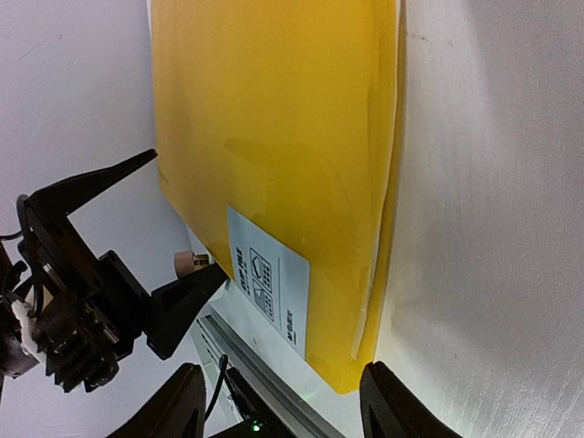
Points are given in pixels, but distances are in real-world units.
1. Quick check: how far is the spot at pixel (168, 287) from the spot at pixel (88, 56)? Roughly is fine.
About 12 inches apart.
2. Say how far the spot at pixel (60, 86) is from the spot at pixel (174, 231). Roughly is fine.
It comes to 9 inches.
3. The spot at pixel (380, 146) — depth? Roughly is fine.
It's 3 inches away.
